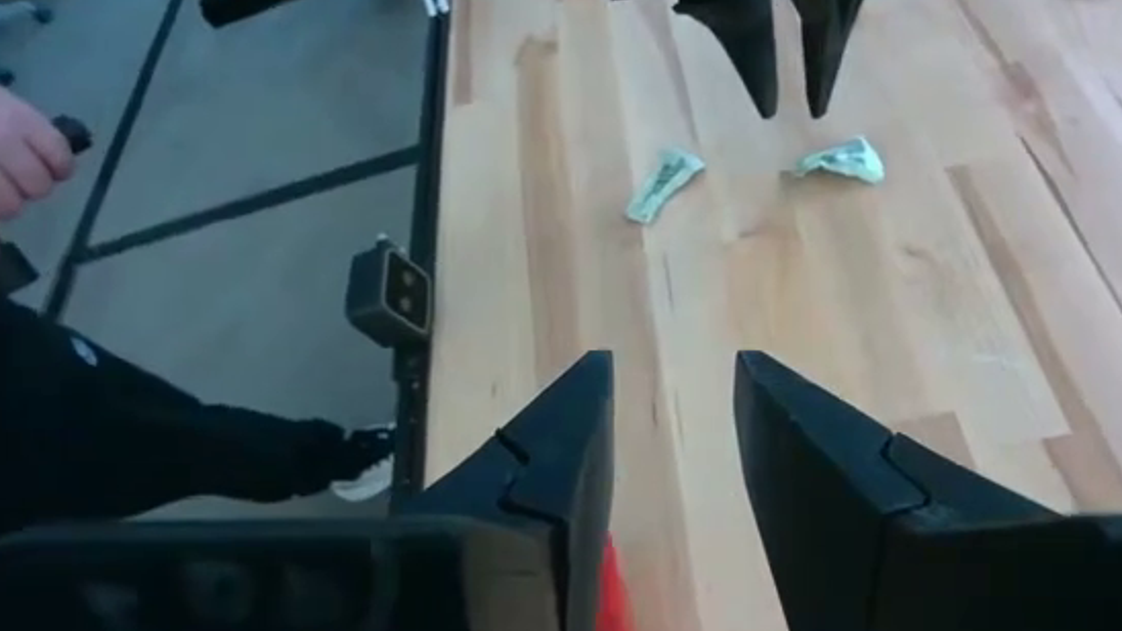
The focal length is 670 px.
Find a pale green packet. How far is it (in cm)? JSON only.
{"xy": [680, 164], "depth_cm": 42.2}
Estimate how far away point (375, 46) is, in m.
2.122
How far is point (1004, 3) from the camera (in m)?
0.423
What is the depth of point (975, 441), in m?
0.300
